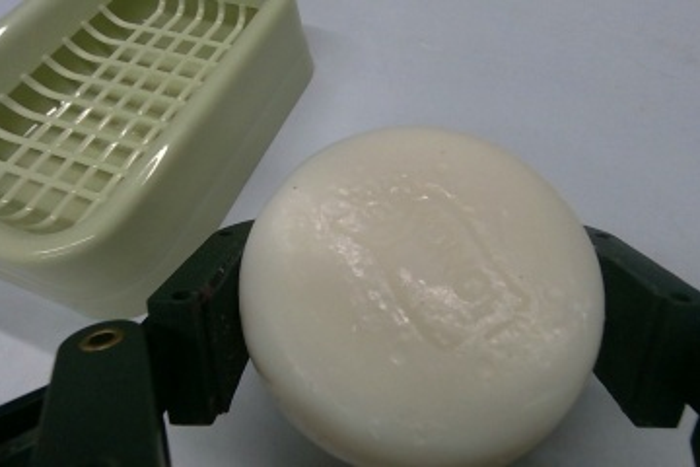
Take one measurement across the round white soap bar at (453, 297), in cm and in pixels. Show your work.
Actual span ≈ 6.0 cm
Edges: (242, 297), (601, 297)
Span in the image = 601 - 242 = 359 px
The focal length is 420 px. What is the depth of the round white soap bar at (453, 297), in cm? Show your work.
Distance from the camera = focal length × actual span / span in the image = 420 × 6.0 / 359 = 7.0 cm
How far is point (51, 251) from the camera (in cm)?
9.2
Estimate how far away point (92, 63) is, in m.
0.147
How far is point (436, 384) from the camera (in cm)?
6.2
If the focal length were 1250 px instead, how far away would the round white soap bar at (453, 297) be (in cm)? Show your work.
Distance from the camera = focal length × actual span / span in the image = 1250 × 6.0 / 359 = 20.9 cm
